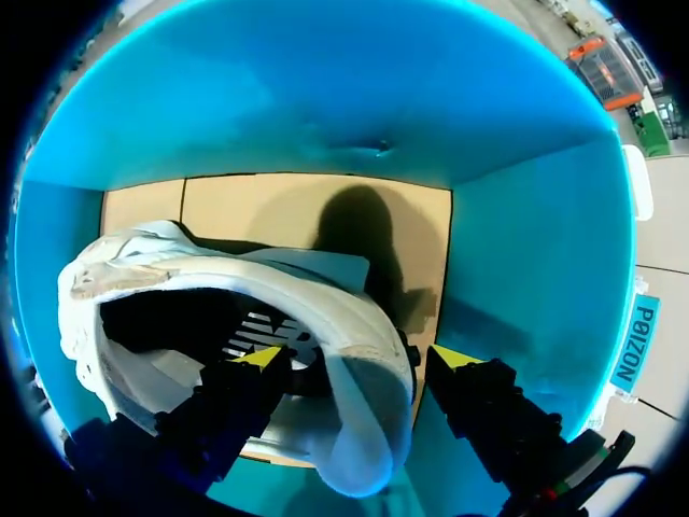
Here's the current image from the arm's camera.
closer to camera: the point at (380, 243) or the point at (489, 187)?
a. the point at (380, 243) b. the point at (489, 187)
Answer: b.
The point at (368, 238): less than 7 cm from camera?
a. No b. Yes
Answer: a.
Camera distance of the point at (238, 215)?
a. 7.7 cm b. 14.2 cm c. 26.2 cm d. 48.3 cm
Answer: b.
Give me the direct distance from the point at (380, 243) to the point at (238, 215).
a. 10.3 cm b. 16.5 cm
Answer: a.
Where along the depth axis is the point at (409, 228), counting from the camera?
a. 33.5 cm b. 15.8 cm c. 71.2 cm d. 151.2 cm
Answer: b.
what is distance between the point at (277, 349) and the point at (409, 228)
a. 20.1 cm b. 11.7 cm
Answer: b.
In three-dimensional space, how far apart are the point at (489, 187) and the point at (368, 238)?
a. 15.4 cm b. 8.7 cm
Answer: b.
Which is closer to where the photo was taken from, the point at (380, 206) or the point at (277, 349)?
a. the point at (380, 206) b. the point at (277, 349)
Answer: b.
